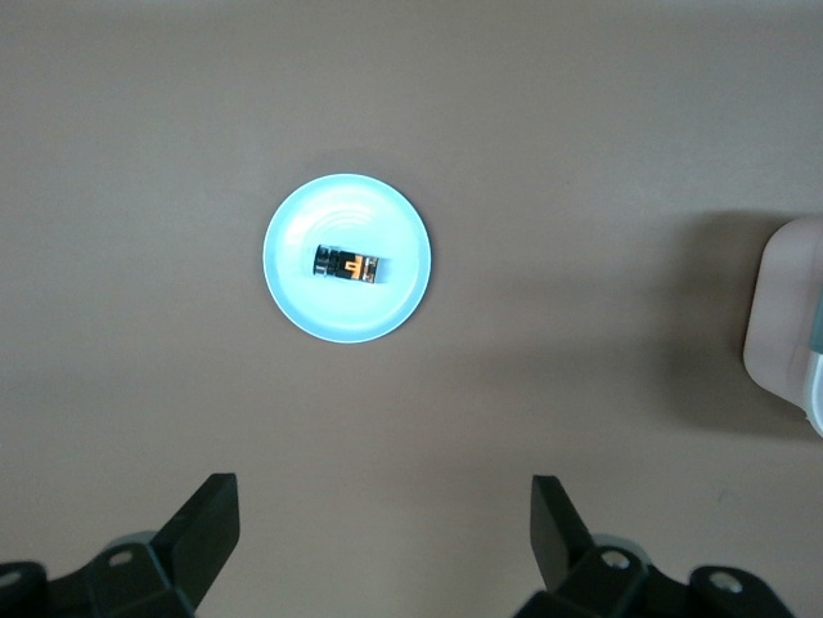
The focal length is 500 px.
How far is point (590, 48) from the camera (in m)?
0.531
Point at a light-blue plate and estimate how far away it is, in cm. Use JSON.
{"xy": [352, 213], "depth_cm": 55.4}
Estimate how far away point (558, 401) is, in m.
0.586
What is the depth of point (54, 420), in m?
0.599
